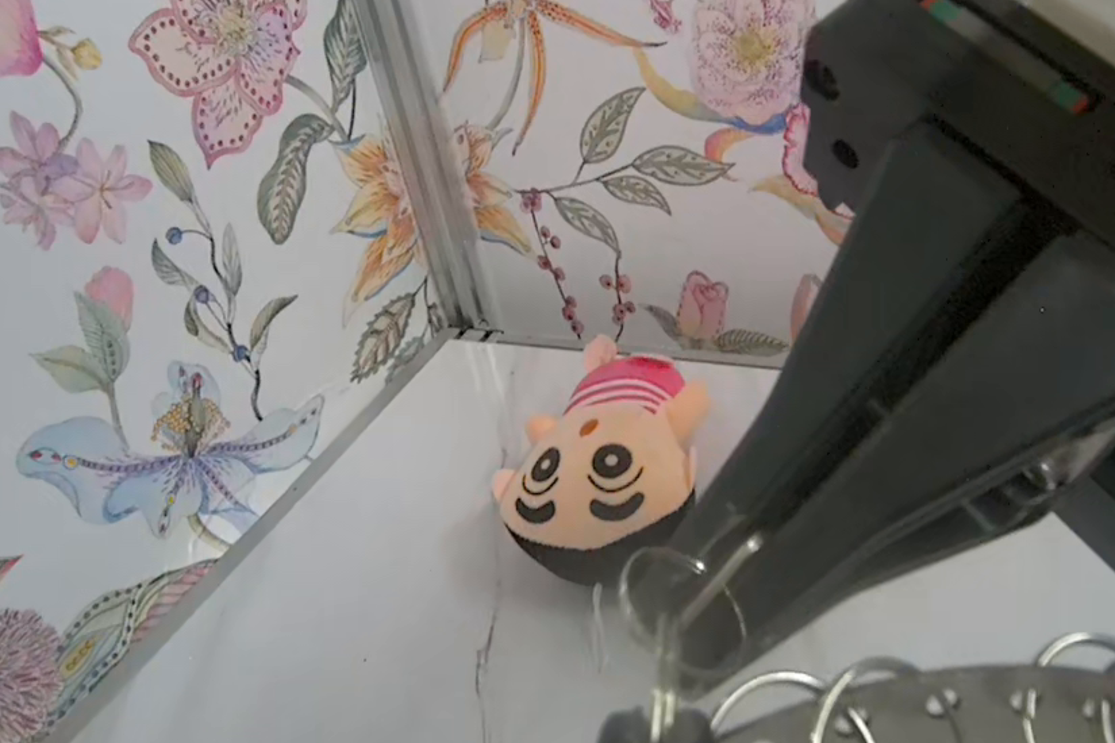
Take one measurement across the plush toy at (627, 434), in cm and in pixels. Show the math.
Actual span ≈ 15.0 cm
Edges: (545, 565), (672, 364)
Span in the image = √((672 − 545)² + (565 − 364)²) = 238 px
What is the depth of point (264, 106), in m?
0.715
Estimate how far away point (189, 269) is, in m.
0.666
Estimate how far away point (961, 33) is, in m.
0.142
